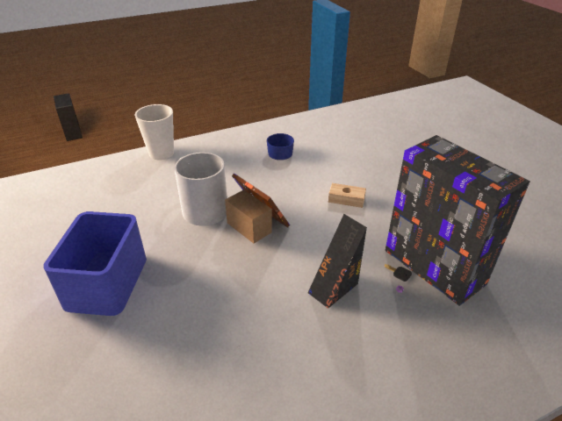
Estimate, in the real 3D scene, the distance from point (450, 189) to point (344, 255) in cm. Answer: 17.2
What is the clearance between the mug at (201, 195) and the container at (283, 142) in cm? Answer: 17.1
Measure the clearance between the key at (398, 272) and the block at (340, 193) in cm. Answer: 14.9
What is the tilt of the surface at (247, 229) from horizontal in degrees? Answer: 90
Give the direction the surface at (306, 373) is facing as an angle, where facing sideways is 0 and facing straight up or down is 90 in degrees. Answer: 90
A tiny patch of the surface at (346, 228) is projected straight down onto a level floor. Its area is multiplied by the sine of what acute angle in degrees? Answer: 31
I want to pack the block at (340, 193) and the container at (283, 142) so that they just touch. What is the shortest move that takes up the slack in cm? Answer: 14.3
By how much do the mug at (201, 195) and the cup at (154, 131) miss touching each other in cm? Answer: 12.1
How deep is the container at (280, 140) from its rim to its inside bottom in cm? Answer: 2.8
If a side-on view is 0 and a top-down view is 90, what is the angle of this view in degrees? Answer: 39
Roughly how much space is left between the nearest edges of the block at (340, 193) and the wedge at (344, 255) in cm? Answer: 17.0
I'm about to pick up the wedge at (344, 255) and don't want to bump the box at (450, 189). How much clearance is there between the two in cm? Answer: 8.8
